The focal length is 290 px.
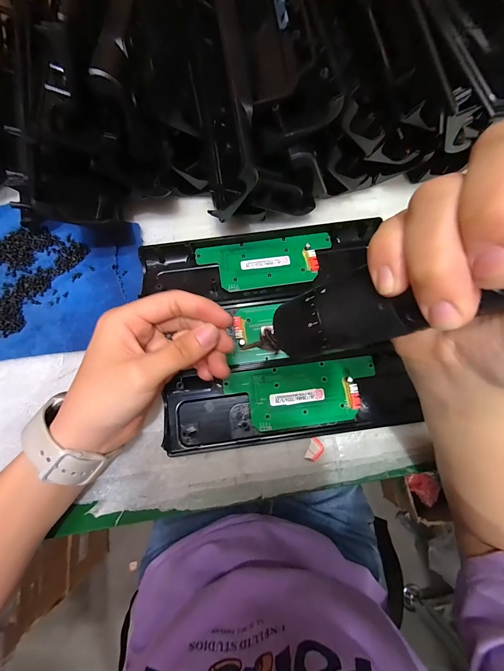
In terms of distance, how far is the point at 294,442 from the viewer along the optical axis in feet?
0.860

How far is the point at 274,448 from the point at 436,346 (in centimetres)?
17.8

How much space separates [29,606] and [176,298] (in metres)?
0.799

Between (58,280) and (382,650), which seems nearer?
(382,650)

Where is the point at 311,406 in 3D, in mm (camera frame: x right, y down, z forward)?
(53, 63, 257)

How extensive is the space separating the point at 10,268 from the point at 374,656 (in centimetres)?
45.1

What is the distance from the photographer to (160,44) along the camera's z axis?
0.841 ft

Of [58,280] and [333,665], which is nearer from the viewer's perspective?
[333,665]

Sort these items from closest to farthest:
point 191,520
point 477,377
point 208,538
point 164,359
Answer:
1. point 477,377
2. point 164,359
3. point 208,538
4. point 191,520

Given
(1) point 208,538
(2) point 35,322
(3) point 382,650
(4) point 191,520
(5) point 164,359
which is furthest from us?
(4) point 191,520

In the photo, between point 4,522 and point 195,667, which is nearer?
point 4,522

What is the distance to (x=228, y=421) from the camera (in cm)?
26.2

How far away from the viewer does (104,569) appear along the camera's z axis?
90.1 cm

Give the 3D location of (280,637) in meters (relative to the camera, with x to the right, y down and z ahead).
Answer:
(0.022, 0.229, 0.218)

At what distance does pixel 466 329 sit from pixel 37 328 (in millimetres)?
333

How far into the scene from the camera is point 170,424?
0.252 meters

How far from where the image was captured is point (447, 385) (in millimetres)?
133

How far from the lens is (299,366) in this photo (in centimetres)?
26.4

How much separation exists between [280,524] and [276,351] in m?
0.242

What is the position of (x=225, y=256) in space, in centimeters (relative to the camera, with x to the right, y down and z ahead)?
(-2.6, -8.0, 29.2)

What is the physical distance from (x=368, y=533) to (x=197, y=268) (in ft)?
1.438

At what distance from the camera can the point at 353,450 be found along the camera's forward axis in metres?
0.262

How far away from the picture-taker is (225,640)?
22.6cm
